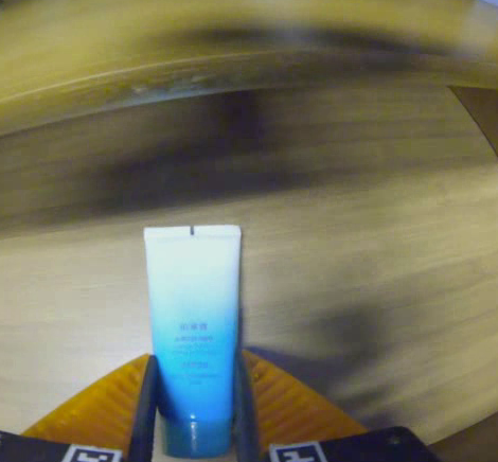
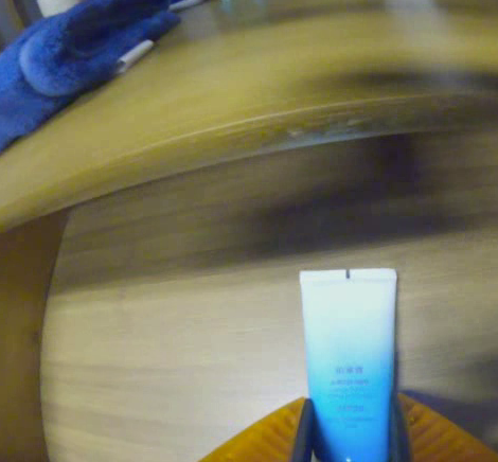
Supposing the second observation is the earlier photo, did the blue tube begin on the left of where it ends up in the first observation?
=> No
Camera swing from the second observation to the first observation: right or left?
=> Right
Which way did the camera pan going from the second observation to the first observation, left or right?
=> Right
